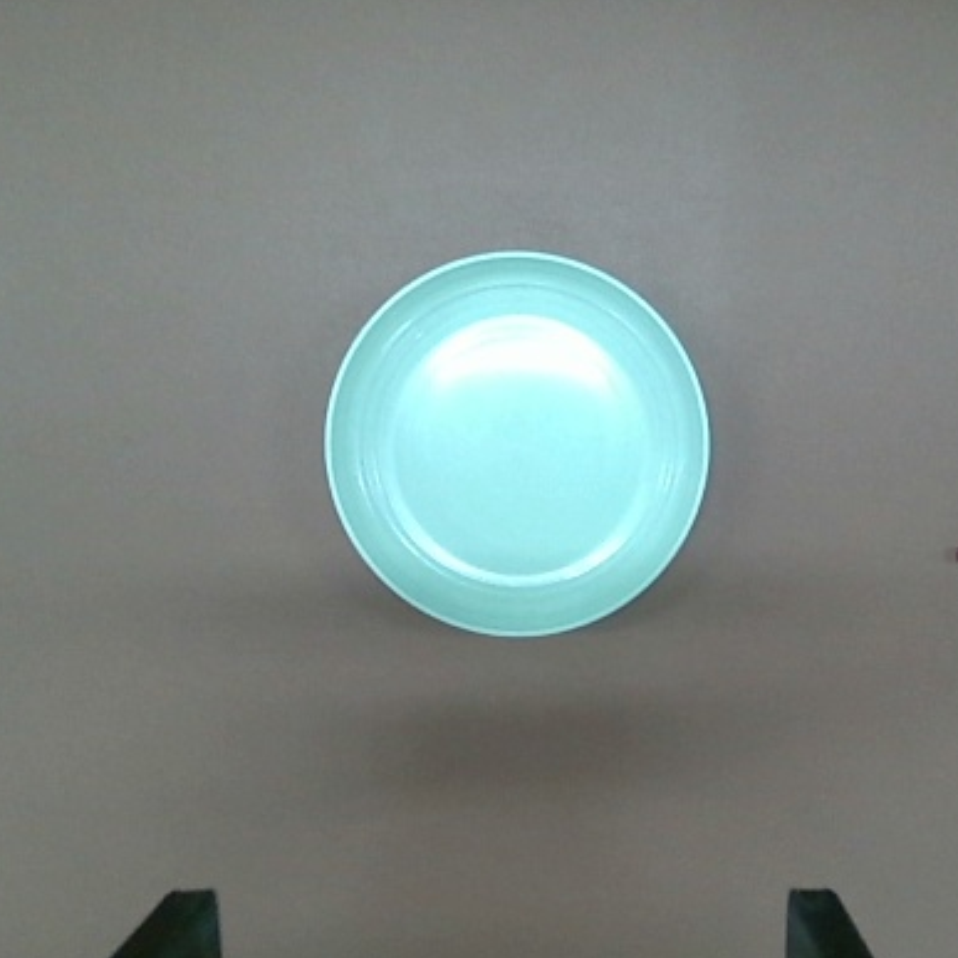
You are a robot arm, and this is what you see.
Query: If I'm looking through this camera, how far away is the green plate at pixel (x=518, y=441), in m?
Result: 0.513
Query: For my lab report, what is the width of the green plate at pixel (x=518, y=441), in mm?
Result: 198
